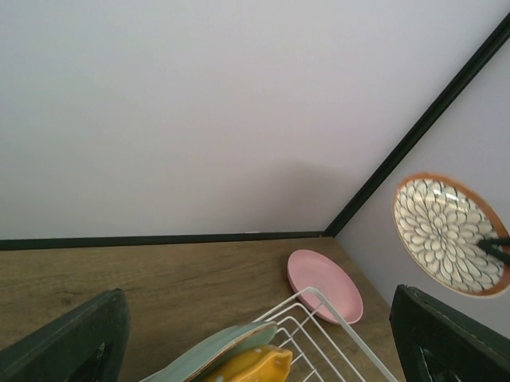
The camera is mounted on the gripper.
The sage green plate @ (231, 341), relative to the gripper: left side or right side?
Left, I think.
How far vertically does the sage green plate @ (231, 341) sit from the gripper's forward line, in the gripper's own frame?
Nudge it 5.6 in down.
